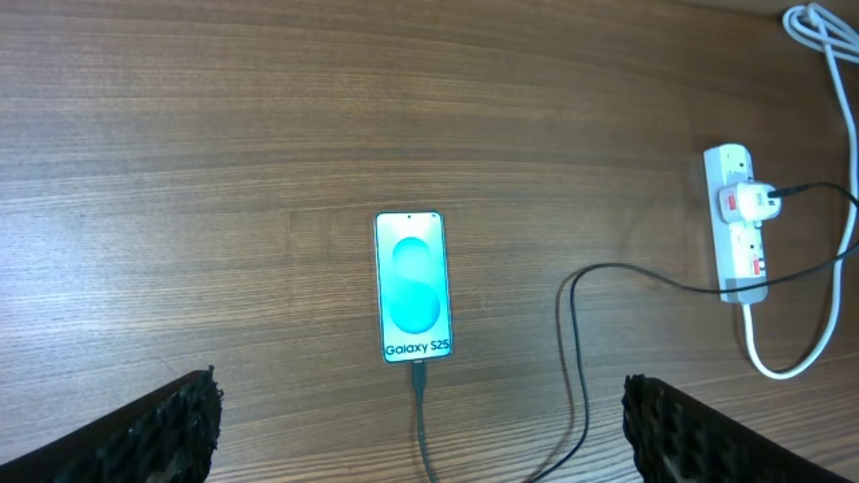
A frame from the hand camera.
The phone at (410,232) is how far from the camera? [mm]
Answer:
Maybe 435 millimetres.
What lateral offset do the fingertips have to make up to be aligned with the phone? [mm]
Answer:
I'd say 20 millimetres to the left.
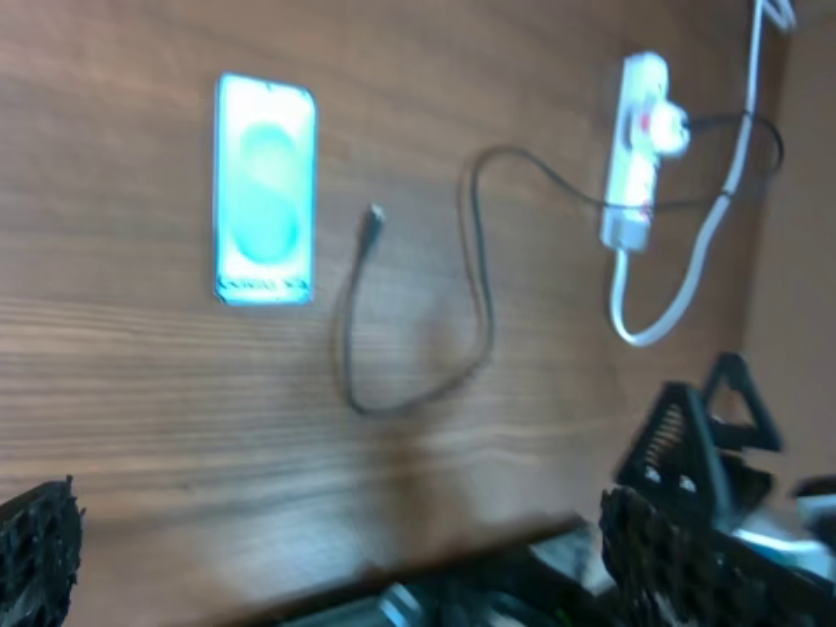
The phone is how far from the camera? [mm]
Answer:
Maybe 382 millimetres.
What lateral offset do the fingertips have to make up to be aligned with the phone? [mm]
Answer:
I'd say 59 millimetres to the left.
